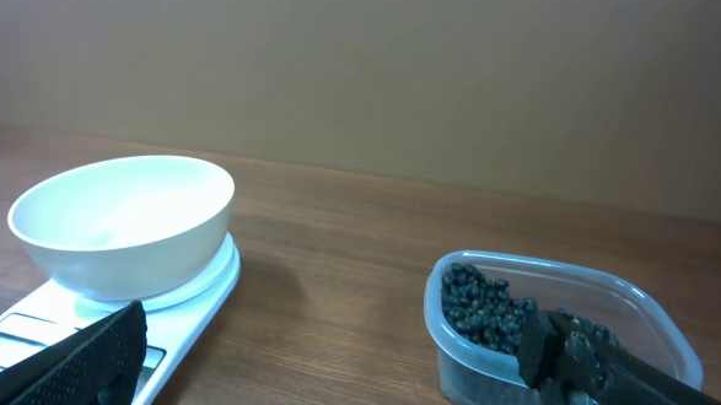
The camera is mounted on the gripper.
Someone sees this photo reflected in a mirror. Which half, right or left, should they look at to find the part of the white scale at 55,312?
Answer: Right
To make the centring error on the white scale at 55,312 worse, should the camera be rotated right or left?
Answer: Right
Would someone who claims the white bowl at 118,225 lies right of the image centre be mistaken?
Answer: Yes
